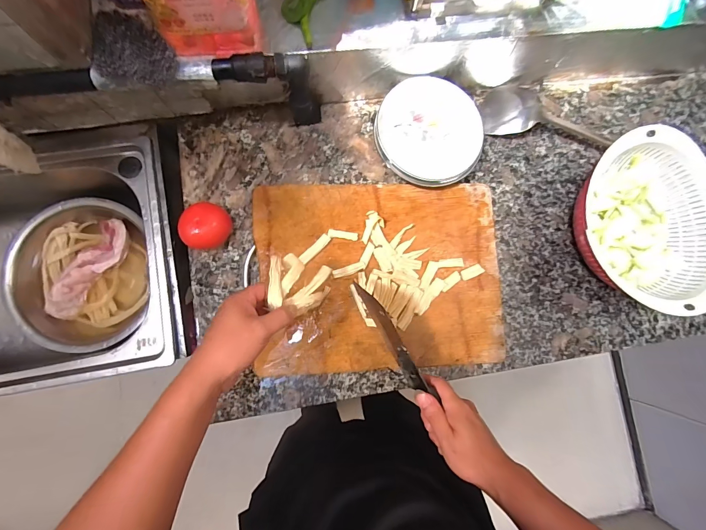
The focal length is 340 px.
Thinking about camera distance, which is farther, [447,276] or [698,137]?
[698,137]

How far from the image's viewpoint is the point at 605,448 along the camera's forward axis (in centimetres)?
129.4

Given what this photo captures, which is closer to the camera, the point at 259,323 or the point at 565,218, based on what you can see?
the point at 259,323

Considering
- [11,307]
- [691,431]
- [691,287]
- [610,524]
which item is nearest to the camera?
[691,287]

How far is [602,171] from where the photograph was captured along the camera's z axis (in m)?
0.506

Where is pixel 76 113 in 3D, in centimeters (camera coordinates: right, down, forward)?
(-42.1, -23.1, 51.1)

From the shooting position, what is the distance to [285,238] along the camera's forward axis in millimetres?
526

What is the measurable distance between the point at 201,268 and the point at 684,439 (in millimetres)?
1603

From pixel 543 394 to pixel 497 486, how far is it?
132.6cm

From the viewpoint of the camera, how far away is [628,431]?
1.296 m

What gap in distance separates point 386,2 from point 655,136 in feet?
1.469

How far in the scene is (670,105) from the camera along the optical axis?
2.101ft

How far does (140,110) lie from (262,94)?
18.9cm

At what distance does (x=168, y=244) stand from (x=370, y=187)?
0.340m

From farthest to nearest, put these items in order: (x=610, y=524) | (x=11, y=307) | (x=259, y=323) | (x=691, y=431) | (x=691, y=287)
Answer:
(x=610, y=524) → (x=691, y=431) → (x=11, y=307) → (x=691, y=287) → (x=259, y=323)

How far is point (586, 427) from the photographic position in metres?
1.333

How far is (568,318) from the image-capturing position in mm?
575

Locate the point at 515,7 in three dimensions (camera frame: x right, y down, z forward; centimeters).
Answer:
(23.9, -37.7, 49.4)

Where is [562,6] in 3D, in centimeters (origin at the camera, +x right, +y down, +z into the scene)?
(30.5, -37.7, 49.1)

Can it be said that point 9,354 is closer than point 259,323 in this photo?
No

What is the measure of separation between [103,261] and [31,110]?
0.263m

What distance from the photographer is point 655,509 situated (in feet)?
4.000

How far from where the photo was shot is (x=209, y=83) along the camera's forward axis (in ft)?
1.445
